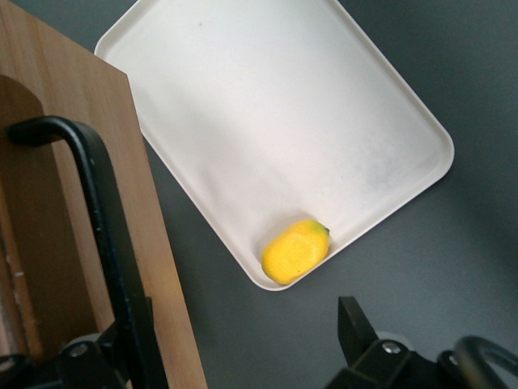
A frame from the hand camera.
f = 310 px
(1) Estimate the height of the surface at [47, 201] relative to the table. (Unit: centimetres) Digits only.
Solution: 25.8
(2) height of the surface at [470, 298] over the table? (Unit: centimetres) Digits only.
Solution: 0.0
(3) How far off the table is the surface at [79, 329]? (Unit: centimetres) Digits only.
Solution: 26.1
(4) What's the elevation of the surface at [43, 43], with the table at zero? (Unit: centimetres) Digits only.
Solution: 23.2
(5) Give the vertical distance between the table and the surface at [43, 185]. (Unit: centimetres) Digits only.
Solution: 25.8
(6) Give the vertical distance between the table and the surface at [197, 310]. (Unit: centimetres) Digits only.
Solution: 0.0
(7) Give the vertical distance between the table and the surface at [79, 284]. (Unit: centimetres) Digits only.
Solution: 25.4
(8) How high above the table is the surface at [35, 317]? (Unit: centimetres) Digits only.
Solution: 27.8
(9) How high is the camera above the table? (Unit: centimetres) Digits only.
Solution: 37.0
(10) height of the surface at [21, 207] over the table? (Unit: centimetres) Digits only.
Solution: 27.0
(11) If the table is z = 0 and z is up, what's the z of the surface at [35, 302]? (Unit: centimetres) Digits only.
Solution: 27.6
